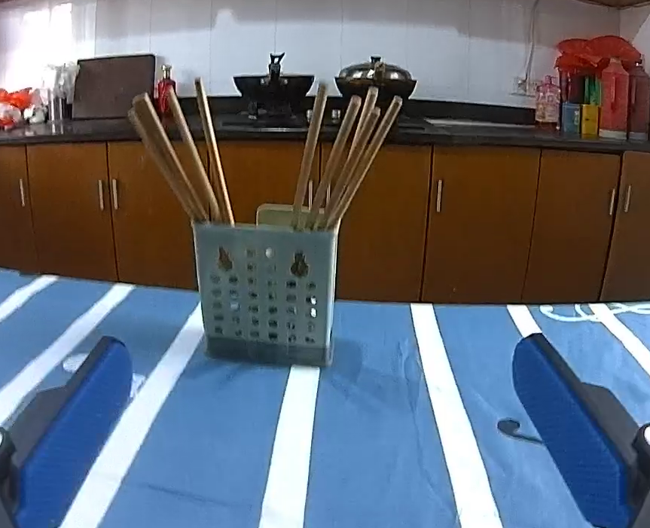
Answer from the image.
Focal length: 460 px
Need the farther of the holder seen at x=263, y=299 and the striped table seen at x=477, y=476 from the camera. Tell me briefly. The holder is further.
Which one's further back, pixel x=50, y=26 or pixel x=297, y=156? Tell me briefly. That would be pixel x=50, y=26.
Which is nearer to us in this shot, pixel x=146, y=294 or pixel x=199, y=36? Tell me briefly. Pixel x=146, y=294, I think.
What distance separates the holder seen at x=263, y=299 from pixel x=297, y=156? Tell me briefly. Around 3.7 ft.
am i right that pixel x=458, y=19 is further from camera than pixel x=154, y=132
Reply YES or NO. YES.
